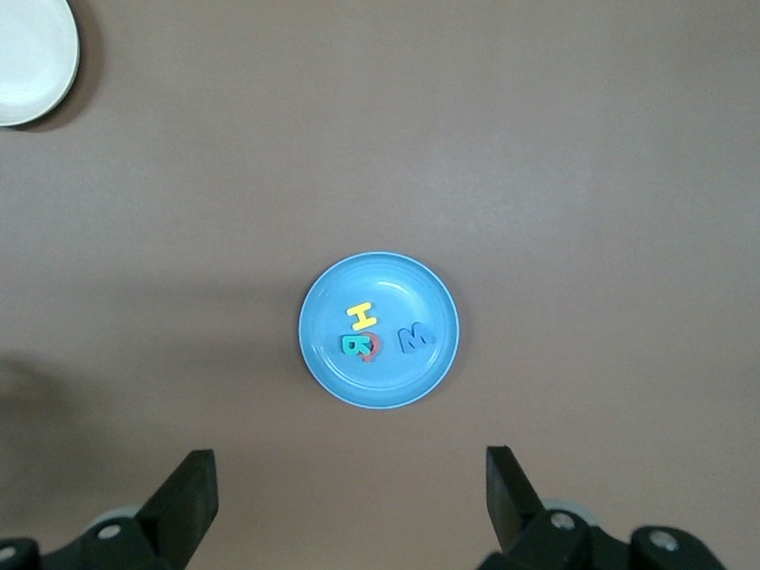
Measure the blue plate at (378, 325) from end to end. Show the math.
Actual size ≈ 19.7 cm
Edges: (299, 330), (458, 330)
Apparent size = 458 - 299 = 159 px
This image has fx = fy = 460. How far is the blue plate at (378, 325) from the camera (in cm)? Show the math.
Distance from the camera = focal length · actual size / apparent size = 460 · 19.7 / 159 = 57.0 cm
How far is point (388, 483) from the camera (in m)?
0.612
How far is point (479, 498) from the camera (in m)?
0.611
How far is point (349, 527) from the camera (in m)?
0.620
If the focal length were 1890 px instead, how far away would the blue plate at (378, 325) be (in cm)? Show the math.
Distance from the camera = focal length · actual size / apparent size = 1890 · 19.7 / 159 = 234.2 cm
